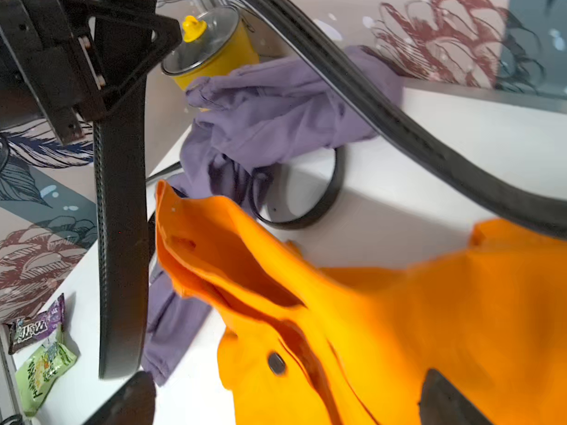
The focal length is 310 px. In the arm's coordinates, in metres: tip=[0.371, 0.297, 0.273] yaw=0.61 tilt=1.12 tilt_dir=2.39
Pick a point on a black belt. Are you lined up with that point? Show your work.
Black belt: at (119, 222)
Where the gripper would land if lowered vertically: (375, 417)
Offset right in the image ≈ -0.143 m
Offset up in the image ≈ 0.106 m
Image right, in the arm's axes = (cos(yaw), sin(yaw)) = (cos(0.61), sin(0.61)) = (0.820, 0.573)
Image up, in the arm's axes = (-sin(yaw), cos(yaw)) = (-0.573, 0.820)
Move = offset right * image right + offset up * image up = -0.143 * (0.820, 0.573) + 0.106 * (-0.573, 0.820) = (-0.178, 0.005) m
Goal = tip + move = (0.371, 0.297) + (-0.178, 0.005) = (0.193, 0.302) m
Distance to move = sqrt((-0.178)^2 + 0.005^2) = 0.178 m
Lined up (within 0.02 m)? 0.178 >= 0.02, so no
